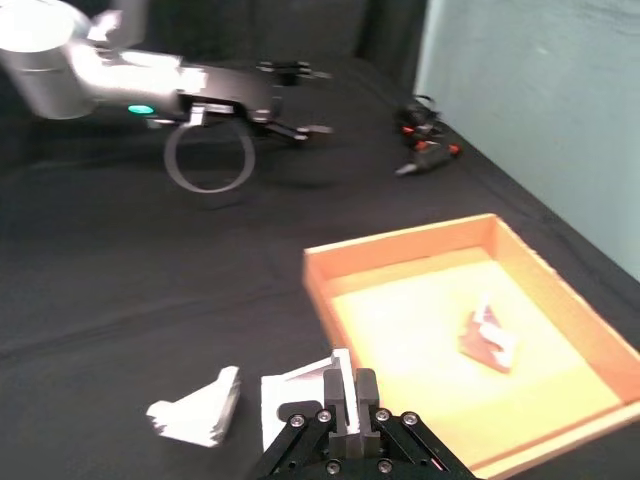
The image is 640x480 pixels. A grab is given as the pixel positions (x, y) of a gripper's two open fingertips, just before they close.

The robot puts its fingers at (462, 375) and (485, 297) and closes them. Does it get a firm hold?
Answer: Yes

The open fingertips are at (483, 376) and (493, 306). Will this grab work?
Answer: Yes

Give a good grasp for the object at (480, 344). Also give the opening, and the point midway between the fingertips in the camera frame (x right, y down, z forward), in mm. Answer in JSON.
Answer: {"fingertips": [[468, 370], [499, 308]], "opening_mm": 76, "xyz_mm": [136, 79, 322]}

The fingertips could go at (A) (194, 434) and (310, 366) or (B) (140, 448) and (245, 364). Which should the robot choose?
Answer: B

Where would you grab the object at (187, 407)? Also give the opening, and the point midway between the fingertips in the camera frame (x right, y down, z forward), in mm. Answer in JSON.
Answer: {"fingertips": [[131, 442], [266, 394]], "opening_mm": 87, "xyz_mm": [-77, 116, 257]}

